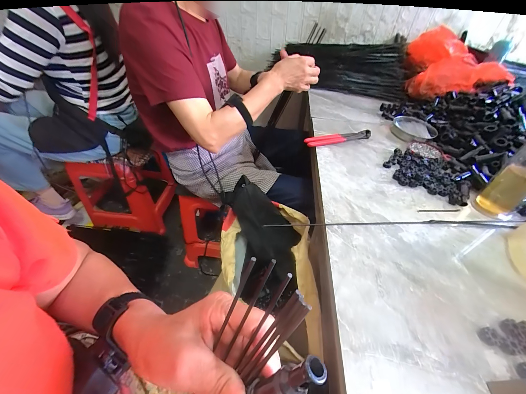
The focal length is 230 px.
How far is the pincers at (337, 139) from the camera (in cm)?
61.9
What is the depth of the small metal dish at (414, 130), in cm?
68.1
